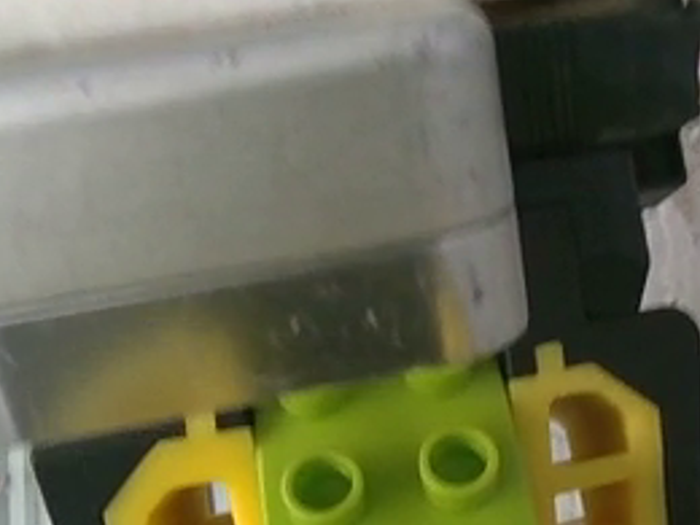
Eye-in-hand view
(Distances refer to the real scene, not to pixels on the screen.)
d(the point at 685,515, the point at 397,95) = 9 centimeters
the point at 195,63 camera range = 7 centimeters
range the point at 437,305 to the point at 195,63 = 2 centimeters
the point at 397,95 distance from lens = 7 centimeters
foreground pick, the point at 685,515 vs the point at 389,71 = the point at 389,71
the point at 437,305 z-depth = 7 centimeters
